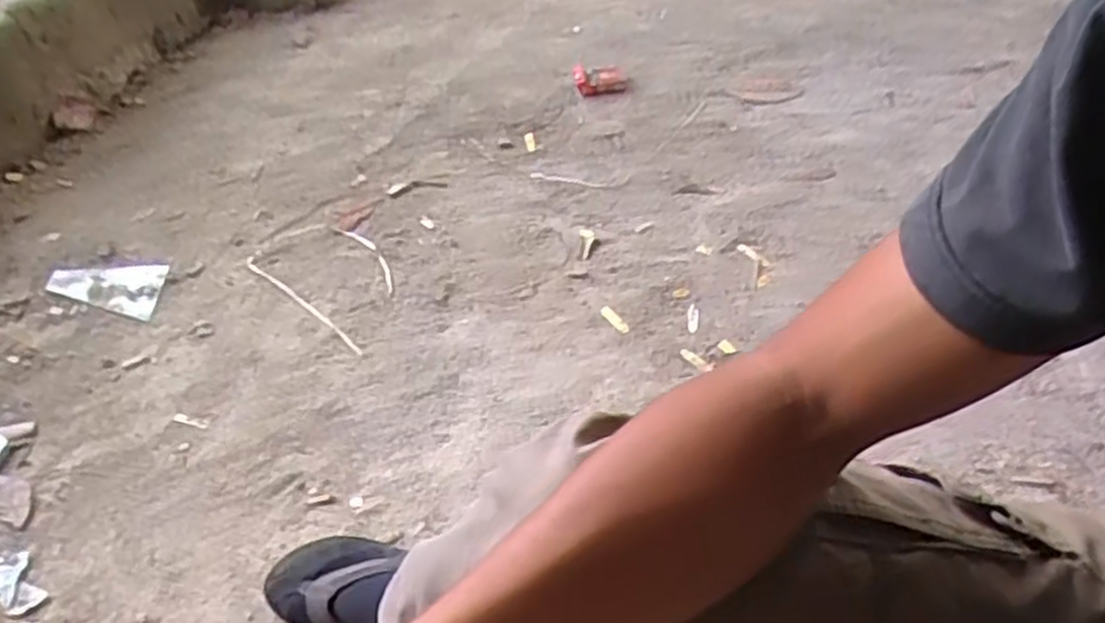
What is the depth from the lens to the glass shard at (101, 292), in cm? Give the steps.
Edges: (53, 271), (157, 303)
True size across the line of sight ≈ 17.2 cm
Apparent size = √((157 − 53)² + (303 − 271)²) = 109 px
Focal length ≈ 790 px
Distance from the camera = focal length × true size ÷ apparent size = 790 × 17.2 ÷ 109 = 124.7 cm
